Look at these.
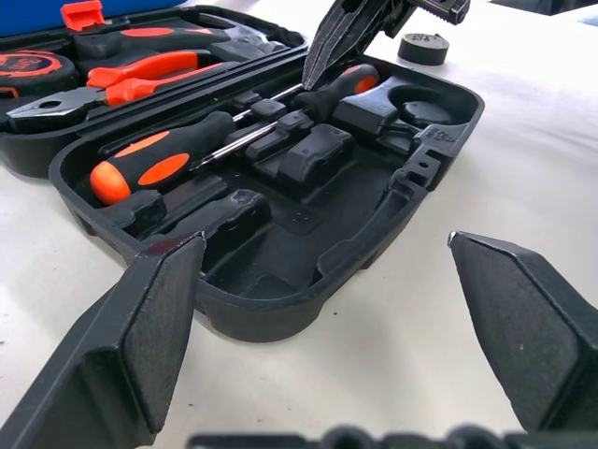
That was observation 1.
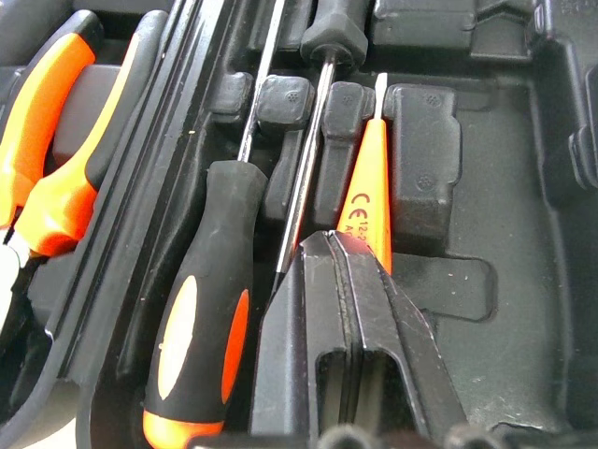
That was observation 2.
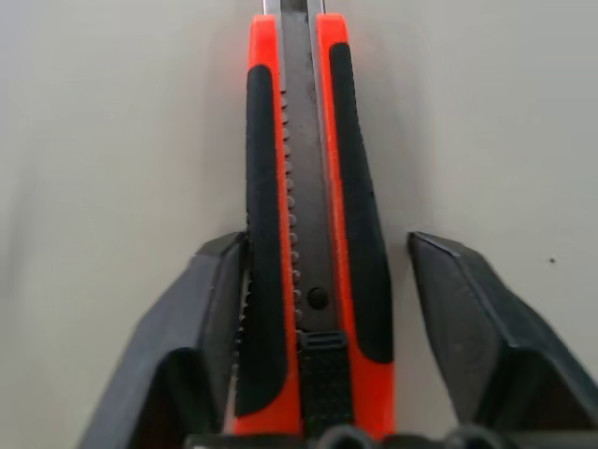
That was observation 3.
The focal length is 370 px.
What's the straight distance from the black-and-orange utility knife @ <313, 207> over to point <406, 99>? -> 47 mm.
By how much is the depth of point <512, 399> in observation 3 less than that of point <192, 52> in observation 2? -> 66 mm.
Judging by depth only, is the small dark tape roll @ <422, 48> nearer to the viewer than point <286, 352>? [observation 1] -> No.
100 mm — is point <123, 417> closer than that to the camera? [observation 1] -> Yes.
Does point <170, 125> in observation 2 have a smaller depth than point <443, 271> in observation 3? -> No.
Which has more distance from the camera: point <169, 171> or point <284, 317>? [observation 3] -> Point <169, 171>.
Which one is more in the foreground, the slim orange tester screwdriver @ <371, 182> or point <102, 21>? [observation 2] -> The slim orange tester screwdriver @ <371, 182>.
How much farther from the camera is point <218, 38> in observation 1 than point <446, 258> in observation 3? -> 228 mm.
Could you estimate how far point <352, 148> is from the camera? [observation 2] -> 117 mm.
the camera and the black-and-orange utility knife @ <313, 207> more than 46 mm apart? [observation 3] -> Yes.
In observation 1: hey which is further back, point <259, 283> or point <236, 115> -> Point <236, 115>.
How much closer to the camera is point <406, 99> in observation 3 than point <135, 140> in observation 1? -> 80 mm.
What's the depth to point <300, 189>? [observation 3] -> 97 mm.
